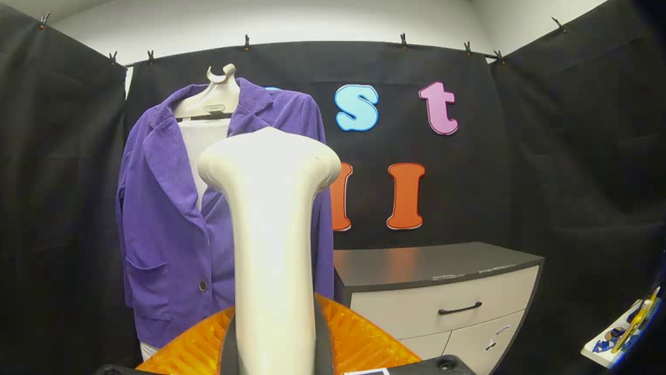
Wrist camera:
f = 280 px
Query: Report the point-to-point distance between point (158, 269) and the steamer seen at (270, 281). Use inches. Roughly is fine.
Result: 19
Query: From the camera, how far is the cabinet seen at (441, 299), in inches? Roughly is fine.
Result: 21
Query: What's the distance to the steamer seen at (270, 281) from the camera position, in inches? Roughly is fine.
Result: 4
Query: Could you check if the purple jacket seen at (186, 229) is closer to the camera than 30 inches? Write 1 for yes and 0 for no.
Result: 1
Query: Which is the more distant of point (173, 19) and point (158, 269)?
Result: point (173, 19)
